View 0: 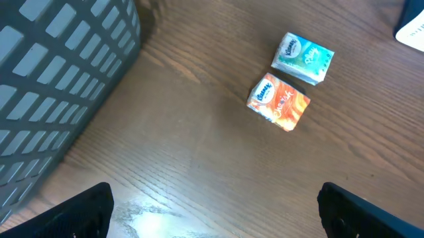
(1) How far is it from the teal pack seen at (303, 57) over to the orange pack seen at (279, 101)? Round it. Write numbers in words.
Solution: Three inches
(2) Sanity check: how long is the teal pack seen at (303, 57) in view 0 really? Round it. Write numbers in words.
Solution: Three inches
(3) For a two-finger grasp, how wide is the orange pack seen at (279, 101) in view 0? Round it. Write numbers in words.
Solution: Three inches
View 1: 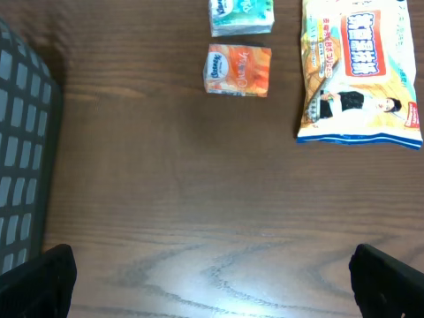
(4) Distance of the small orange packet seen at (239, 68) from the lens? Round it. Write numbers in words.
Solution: Thirteen inches
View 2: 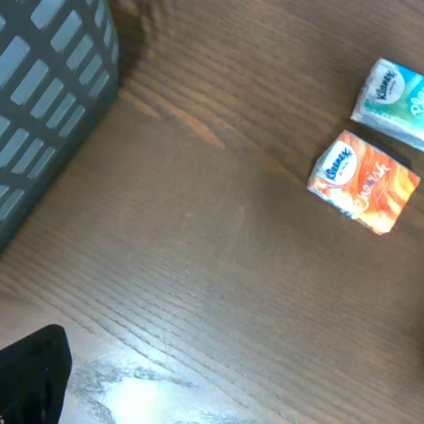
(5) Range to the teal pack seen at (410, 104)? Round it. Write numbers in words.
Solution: Twelve inches
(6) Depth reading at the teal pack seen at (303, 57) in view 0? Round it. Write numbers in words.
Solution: Twelve inches
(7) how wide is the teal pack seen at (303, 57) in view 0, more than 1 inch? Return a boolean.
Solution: True
